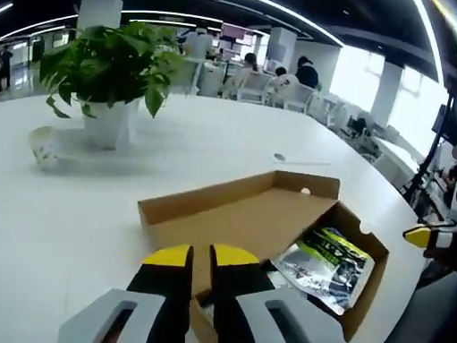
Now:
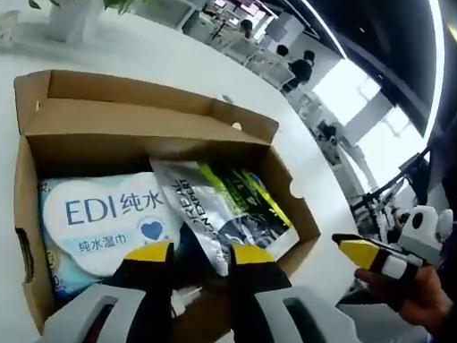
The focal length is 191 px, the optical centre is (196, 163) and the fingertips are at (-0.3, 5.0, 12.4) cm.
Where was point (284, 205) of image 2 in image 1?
[358, 242]
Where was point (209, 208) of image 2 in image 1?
[318, 276]
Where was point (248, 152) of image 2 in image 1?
[323, 215]
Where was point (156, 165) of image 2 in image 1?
[277, 263]
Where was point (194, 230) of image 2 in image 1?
[318, 296]
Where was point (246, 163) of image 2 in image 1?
[322, 222]
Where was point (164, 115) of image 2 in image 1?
[244, 208]
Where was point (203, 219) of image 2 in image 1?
[318, 286]
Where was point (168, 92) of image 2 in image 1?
[240, 185]
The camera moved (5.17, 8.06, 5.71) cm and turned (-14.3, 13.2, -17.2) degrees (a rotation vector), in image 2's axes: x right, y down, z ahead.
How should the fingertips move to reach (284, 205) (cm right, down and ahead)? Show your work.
In image 1: (358, 242)
Lens distortion: too large to triangulate
Estimated depth ≈ 24.4 cm
Right of the camera ≈ 12.6 cm
Down from the camera ≈ 5.9 cm
Offset = (right, down, depth) - fingertips = (12.6, 5.9, 24.4) - (-0.3, 5.0, 12.4) = (12.9, 0.9, 12.0) cm
Is that point where the fingertips would close? no
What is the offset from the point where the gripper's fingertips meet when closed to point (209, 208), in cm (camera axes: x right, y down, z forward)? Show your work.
In image 1: (318, 276)
Lens distortion: too large to triangulate
Estimated depth ≈ 16.2 cm
Right of the camera = (x - centre x) * depth / focal length = (209 - 196) * 16.2 / 191 = 1.1 cm
Down from the camera = (y - centre y) * depth / focal length = (208 - 163) * 16.2 / 191 = 3.8 cm
Offset = (right, down, depth) - fingertips = (1.1, 3.8, 16.2) - (-0.3, 5.0, 12.4) = (1.4, -1.2, 3.8) cm
Is that point where the fingertips would close? no
